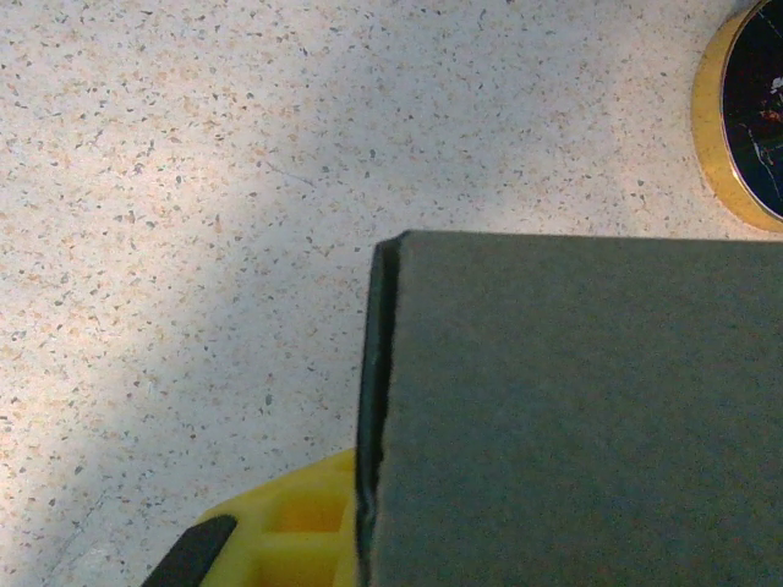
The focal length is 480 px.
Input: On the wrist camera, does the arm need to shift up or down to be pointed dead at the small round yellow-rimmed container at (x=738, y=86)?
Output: up
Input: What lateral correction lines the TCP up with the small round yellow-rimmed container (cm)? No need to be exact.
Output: right 20
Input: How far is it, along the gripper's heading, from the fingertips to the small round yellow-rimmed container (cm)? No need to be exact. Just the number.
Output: 25
